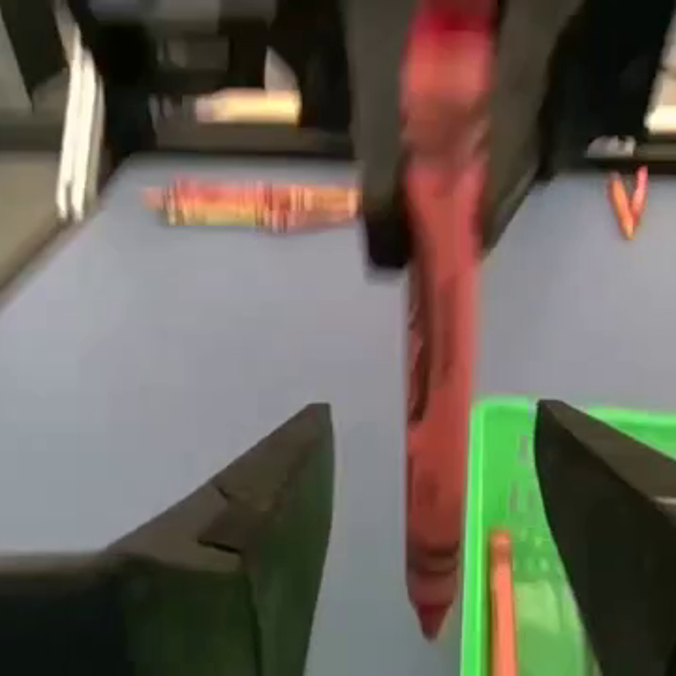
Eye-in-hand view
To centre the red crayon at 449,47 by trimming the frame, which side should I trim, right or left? left
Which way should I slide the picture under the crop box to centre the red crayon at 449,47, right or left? left
